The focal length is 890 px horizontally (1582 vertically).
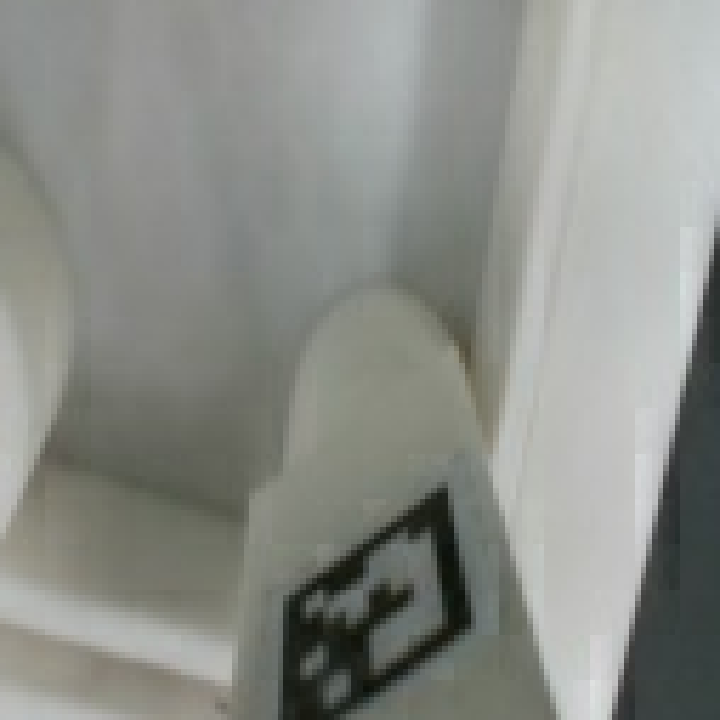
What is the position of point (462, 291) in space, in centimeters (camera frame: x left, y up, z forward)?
(-1.7, 0.6, 15.2)

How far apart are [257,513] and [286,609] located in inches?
0.78

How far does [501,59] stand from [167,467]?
69mm

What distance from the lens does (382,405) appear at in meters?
0.12

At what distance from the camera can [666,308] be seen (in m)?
0.13

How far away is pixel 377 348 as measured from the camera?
14.0cm

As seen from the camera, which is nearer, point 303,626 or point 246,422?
point 303,626

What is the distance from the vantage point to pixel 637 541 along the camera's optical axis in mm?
133

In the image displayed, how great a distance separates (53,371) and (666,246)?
9.2 cm

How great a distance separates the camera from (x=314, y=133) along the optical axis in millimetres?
146

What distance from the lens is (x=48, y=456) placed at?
15.4 cm

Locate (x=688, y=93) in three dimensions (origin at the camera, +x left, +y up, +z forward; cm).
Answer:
(-4.4, 2.0, 12.1)

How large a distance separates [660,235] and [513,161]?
0.083ft

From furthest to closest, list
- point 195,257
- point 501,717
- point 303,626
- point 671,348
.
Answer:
point 195,257
point 671,348
point 303,626
point 501,717

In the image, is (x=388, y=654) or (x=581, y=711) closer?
(x=388, y=654)

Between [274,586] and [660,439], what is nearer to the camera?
[274,586]

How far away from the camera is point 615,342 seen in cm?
12.7

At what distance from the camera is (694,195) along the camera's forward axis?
0.405 ft

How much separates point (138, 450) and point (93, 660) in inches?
0.92

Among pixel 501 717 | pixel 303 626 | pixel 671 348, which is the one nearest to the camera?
pixel 501 717

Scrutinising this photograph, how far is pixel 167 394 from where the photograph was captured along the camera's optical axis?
15.3 cm

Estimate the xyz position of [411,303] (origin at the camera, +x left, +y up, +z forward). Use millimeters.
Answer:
(-9, 5, 149)

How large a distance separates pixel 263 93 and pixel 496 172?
39 millimetres
